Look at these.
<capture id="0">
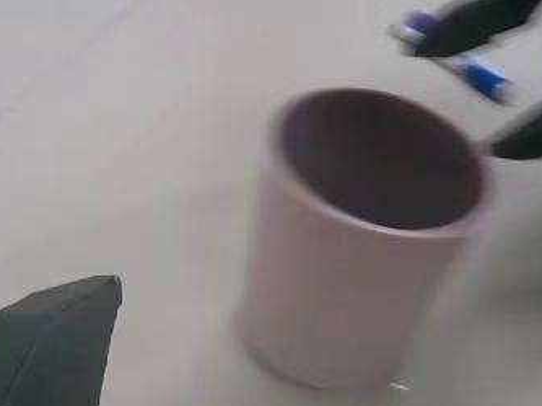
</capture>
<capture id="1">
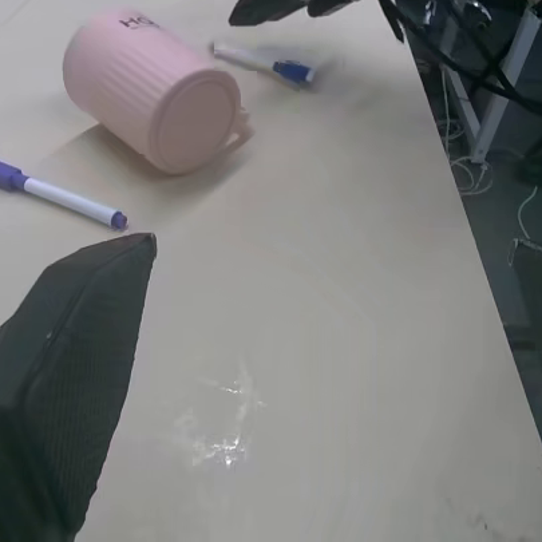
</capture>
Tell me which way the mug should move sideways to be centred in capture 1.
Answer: right
